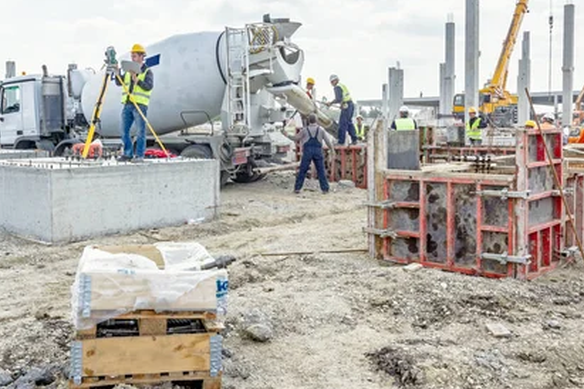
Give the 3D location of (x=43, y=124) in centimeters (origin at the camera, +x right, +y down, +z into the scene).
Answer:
(-635, -179, 1684)

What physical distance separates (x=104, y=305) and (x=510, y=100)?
3232 cm

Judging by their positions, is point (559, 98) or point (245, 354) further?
point (559, 98)

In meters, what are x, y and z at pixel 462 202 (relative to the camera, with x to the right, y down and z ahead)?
(1.88, 0.08, 7.55)

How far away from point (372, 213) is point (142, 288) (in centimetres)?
480

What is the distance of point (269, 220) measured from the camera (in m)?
11.9

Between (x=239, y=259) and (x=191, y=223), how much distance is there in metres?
2.64

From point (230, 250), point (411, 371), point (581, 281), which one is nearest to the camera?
point (411, 371)

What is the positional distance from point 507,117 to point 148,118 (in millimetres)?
24085

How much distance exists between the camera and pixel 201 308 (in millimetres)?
4032

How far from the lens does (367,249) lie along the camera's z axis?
348 inches

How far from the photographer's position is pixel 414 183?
7.92 m

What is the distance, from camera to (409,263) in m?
8.03

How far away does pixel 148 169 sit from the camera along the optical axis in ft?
33.5

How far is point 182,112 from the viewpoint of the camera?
15.2m

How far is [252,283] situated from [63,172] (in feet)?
11.3

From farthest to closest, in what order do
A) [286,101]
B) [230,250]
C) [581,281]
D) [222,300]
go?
[286,101] > [230,250] > [581,281] > [222,300]

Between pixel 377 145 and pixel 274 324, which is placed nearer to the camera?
pixel 274 324

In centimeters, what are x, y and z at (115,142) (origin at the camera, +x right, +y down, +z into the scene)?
(-424, -125, 1597)

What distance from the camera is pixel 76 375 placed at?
3.78m

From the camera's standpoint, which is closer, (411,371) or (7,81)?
(411,371)

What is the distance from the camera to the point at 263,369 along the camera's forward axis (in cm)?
490

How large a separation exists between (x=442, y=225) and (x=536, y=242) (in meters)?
1.01
